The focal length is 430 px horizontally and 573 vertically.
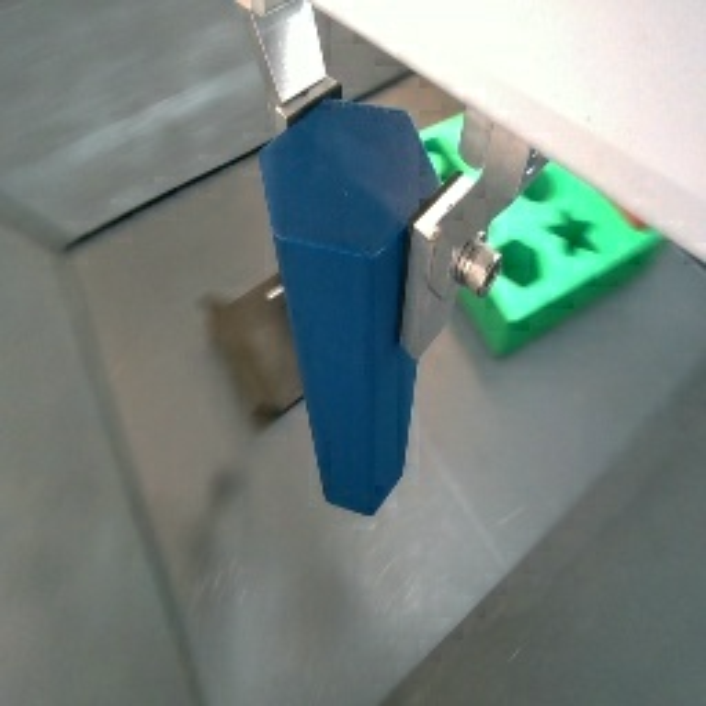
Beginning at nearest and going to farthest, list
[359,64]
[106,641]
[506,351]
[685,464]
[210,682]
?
1. [106,641]
2. [210,682]
3. [685,464]
4. [506,351]
5. [359,64]

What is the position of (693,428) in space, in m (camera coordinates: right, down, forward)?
(0.312, 0.051, 0.382)

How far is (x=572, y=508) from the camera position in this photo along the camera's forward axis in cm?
38.0

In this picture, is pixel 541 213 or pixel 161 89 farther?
pixel 161 89

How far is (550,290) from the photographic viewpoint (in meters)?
0.426

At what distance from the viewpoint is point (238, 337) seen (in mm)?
438

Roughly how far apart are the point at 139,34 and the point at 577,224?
0.547m

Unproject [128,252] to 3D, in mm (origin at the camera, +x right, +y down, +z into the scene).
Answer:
(-261, -91, 514)

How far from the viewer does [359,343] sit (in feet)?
0.417

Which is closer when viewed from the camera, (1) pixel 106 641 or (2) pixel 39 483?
(1) pixel 106 641

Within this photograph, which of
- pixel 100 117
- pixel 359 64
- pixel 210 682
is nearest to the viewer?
pixel 210 682

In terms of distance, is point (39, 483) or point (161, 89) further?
point (161, 89)

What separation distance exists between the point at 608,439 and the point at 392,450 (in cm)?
32.8

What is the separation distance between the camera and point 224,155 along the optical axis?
57.4 cm

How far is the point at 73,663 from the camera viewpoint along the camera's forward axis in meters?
0.281

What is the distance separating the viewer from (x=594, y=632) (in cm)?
28.3

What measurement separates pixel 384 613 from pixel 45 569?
9.99 inches

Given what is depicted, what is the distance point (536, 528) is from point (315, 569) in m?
0.196

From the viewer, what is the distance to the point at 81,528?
33.5cm

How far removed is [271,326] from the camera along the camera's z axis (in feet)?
1.512

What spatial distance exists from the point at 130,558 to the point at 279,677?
0.455ft

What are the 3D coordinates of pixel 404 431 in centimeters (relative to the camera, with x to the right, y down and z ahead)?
(2.6, 2.6, 19.1)

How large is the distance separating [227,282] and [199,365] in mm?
86
